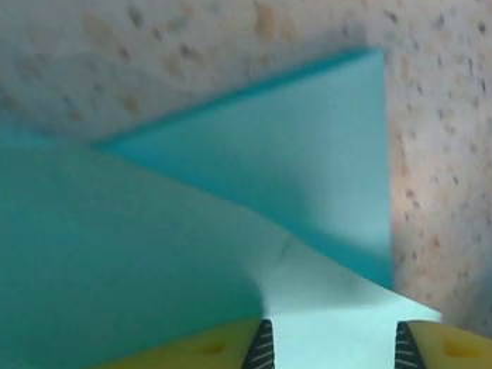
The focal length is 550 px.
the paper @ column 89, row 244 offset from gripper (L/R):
30 millimetres left
